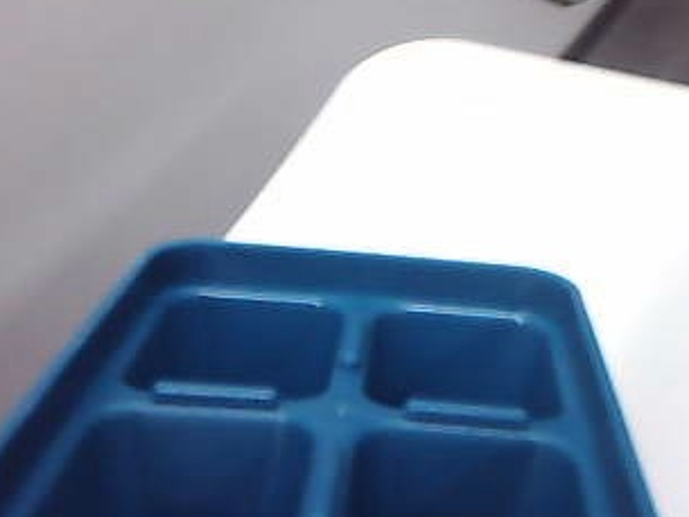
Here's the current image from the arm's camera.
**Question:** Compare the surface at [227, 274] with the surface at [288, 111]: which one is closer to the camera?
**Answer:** The surface at [227, 274]

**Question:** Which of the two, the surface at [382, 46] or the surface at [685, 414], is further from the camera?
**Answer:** The surface at [382, 46]

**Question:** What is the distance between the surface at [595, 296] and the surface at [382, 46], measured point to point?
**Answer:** Approximately 715 mm

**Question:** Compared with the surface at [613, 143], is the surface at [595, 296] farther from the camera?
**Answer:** No

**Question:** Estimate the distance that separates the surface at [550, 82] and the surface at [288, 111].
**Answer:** Approximately 475 mm

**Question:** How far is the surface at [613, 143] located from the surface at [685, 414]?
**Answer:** Approximately 175 mm

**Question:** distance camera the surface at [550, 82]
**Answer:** Approximately 562 mm

